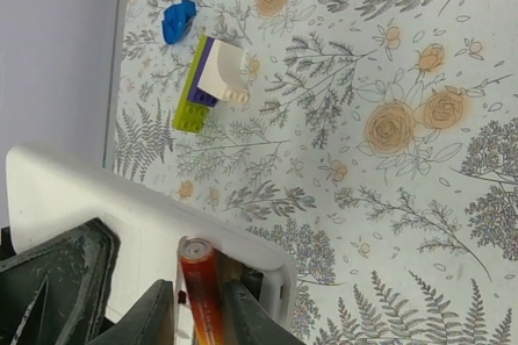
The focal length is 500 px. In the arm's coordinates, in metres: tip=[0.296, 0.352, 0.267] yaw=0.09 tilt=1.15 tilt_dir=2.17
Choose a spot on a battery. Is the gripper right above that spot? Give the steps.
Battery: at (196, 252)
Going straight down, the gripper lands at: (197, 291)
Error right in the picture ~ 0.006 m
Error up in the picture ~ 0.012 m
Picture right, in the arm's axes = (cos(yaw), sin(yaw)) = (cos(0.09), sin(0.09)) = (0.996, 0.090)
Picture up, in the arm's axes = (-sin(yaw), cos(yaw)) = (-0.090, 0.996)
Move = error right * picture right + error up * picture up = 0.006 * (0.996, 0.090) + 0.012 * (-0.090, 0.996) = (0.005, 0.012) m
Goal = tip + move = (0.296, 0.352) + (0.005, 0.012) = (0.301, 0.364) m
Distance to move = sqrt(0.005**2 + 0.012**2) = 0.013 m
Lined up (within 0.02 m)? 0.013 < 0.02, so yes
